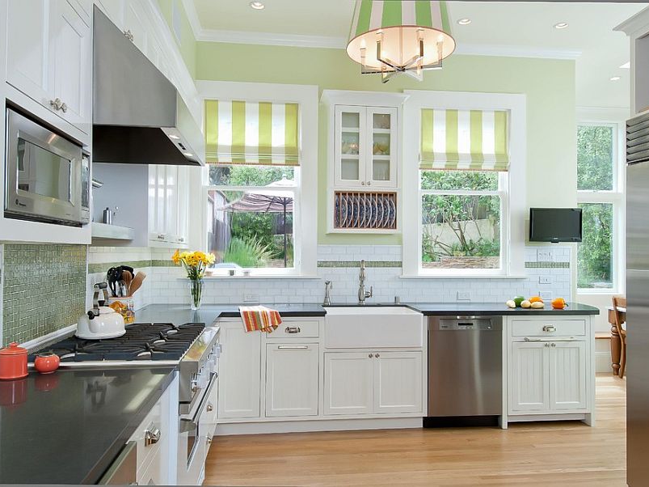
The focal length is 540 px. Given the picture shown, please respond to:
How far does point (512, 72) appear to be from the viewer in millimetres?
4361

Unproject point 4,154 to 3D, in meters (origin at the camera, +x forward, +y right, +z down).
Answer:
(1.21, -0.71, -0.20)

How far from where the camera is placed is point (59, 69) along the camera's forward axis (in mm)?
1565

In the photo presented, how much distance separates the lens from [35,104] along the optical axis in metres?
1.38

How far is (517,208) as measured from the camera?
432 cm

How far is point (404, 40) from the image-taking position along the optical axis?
223cm

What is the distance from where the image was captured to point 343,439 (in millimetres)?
3496

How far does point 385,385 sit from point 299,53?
2.58 m

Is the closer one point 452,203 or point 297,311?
point 297,311

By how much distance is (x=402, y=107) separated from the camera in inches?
164

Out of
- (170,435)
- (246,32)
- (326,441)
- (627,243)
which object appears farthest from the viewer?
(246,32)

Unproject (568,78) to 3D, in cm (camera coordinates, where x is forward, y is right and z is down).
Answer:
(439, 202, -137)

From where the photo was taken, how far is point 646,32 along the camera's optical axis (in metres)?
2.55

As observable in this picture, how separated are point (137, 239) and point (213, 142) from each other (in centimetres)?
173

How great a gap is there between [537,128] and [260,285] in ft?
8.47

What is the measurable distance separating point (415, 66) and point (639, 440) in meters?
2.01

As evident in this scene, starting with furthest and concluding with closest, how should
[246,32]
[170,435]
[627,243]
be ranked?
[246,32] → [627,243] → [170,435]

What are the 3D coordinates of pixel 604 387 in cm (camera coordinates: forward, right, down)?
(482, 255, 131)

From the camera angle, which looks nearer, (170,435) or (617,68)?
(170,435)

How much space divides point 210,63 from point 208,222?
3.99 ft

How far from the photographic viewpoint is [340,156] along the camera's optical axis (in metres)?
4.07

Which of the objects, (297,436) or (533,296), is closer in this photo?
(297,436)

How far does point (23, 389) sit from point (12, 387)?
0.06 m
